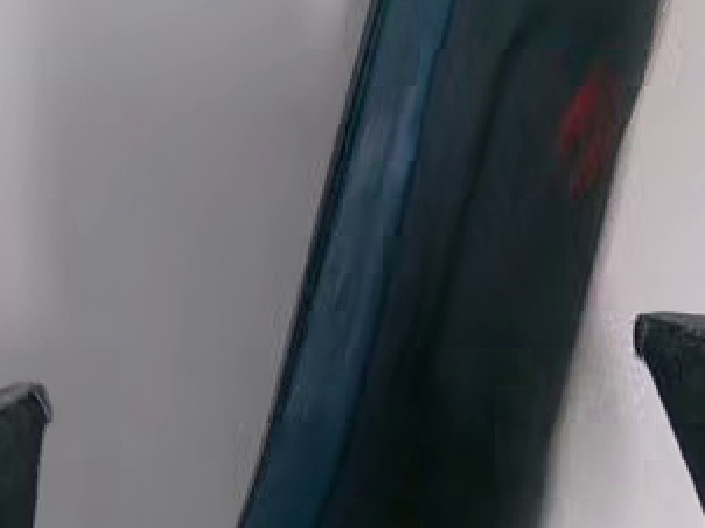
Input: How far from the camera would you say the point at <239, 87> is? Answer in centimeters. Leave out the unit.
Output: 14.1
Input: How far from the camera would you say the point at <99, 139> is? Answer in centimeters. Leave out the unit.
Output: 13.9
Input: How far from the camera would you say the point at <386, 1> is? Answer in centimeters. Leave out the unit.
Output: 11.1
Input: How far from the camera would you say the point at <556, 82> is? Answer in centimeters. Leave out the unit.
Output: 11.2
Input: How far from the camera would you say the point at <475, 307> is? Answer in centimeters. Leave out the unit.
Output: 10.6
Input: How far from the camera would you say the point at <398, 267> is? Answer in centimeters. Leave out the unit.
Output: 10.2
